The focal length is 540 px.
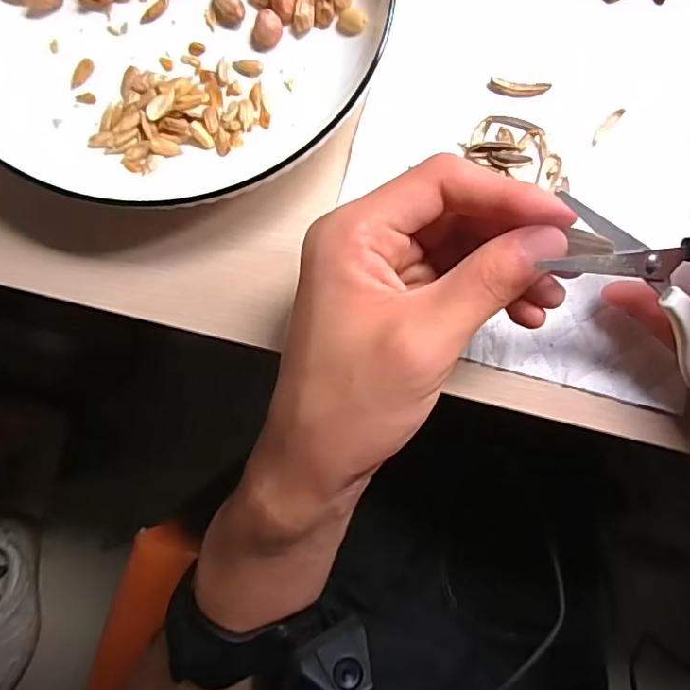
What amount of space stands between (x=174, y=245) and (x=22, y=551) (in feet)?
2.919

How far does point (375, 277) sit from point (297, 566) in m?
0.124

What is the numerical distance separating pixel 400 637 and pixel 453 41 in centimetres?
37.6

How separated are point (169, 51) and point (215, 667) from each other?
0.860 feet

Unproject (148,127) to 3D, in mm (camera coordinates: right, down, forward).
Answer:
(-79, -90, 224)

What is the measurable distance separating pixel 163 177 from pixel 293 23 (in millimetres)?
85

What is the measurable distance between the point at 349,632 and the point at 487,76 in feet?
0.819

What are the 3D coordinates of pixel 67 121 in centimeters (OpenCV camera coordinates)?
(-11.5, -9.5, 23.3)

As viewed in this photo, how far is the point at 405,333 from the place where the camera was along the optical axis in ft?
0.540

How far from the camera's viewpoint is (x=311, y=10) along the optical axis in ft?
0.718

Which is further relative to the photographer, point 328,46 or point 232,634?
point 232,634

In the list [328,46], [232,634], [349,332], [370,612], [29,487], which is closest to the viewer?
[349,332]

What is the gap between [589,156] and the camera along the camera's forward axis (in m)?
0.225

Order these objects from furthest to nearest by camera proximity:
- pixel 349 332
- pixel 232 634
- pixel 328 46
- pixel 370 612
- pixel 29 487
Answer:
1. pixel 29 487
2. pixel 370 612
3. pixel 232 634
4. pixel 328 46
5. pixel 349 332

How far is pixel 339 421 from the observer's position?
6.85 inches

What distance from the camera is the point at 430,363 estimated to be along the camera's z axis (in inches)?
6.49

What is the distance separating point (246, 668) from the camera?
26.5 cm

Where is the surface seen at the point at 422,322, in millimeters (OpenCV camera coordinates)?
(24, -7, 165)

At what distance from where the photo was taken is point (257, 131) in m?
0.225

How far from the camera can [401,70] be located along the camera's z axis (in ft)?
0.759

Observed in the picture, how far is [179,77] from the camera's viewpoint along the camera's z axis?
8.89 inches

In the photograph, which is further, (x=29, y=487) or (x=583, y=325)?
(x=29, y=487)

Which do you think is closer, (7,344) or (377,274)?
(377,274)
